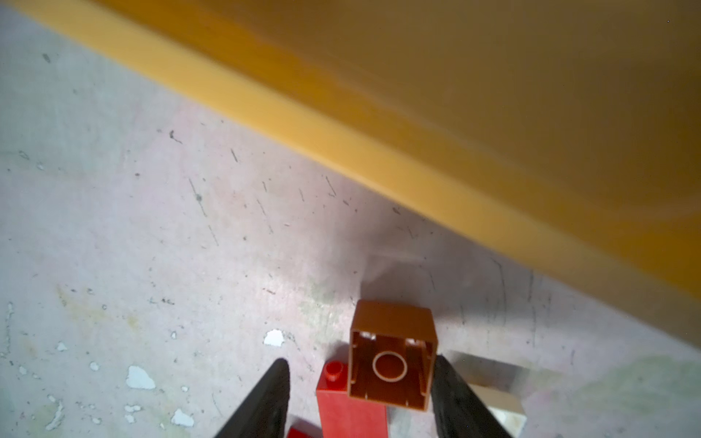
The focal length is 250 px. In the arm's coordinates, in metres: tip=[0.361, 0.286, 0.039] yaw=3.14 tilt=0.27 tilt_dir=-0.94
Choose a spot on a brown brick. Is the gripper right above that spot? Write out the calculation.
Brown brick: pixel (390, 363)
Spot straight below the gripper: (357, 350)
Offset right in the picture ≈ 0.014 m
Offset up in the picture ≈ -0.004 m
Picture right, in the arm's axes = (cos(yaw), sin(yaw)) = (cos(3.14), sin(3.14)) = (-1.000, 0.002)
Picture up, in the arm's axes = (-sin(yaw), cos(yaw)) = (-0.002, -1.000)
Move = offset right × picture right + offset up × picture up = 0.014 × (-1.000, 0.002) + (-0.004) × (-0.002, -1.000) = (-0.014, 0.004) m
New position = tip + move = (0.361, 0.286) + (-0.014, 0.004) = (0.347, 0.290) m
Distance to move = √((-0.014)² + 0.004²) = 0.015 m
Lined up (within 0.02 m)? 0.015 < 0.02, so yes
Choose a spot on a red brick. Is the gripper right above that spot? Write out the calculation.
Red brick: pixel (348, 409)
Spot straight below the gripper: (357, 350)
Offset right in the picture ≈ -0.005 m
Offset up in the picture ≈ -0.032 m
Picture right, in the arm's axes = (cos(yaw), sin(yaw)) = (cos(3.14), sin(3.14)) = (-1.000, 0.002)
Picture up, in the arm's axes = (-sin(yaw), cos(yaw)) = (-0.002, -1.000)
Move = offset right × picture right + offset up × picture up = -0.005 × (-1.000, 0.002) + (-0.032) × (-0.002, -1.000) = (0.005, 0.032) m
New position = tip + move = (0.361, 0.286) + (0.005, 0.032) = (0.366, 0.318) m
Distance to move = √(0.005² + 0.032²) = 0.032 m
Lined up (within 0.02 m)? 0.032 ≥ 0.02, so no
